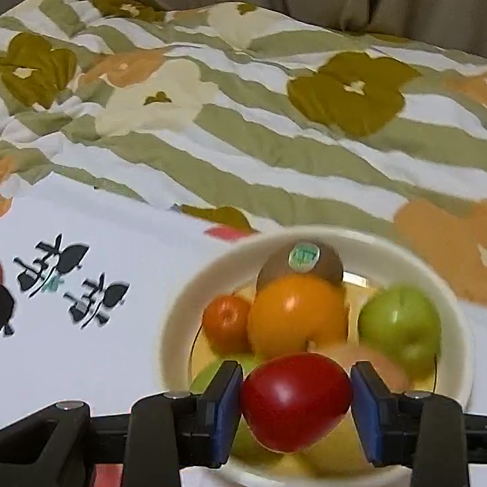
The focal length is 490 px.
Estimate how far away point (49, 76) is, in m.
1.016
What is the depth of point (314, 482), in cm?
22.9
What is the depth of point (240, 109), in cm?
90.4
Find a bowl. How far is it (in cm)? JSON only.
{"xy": [371, 259], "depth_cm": 35.5}
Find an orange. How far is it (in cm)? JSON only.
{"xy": [298, 313], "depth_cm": 27.7}
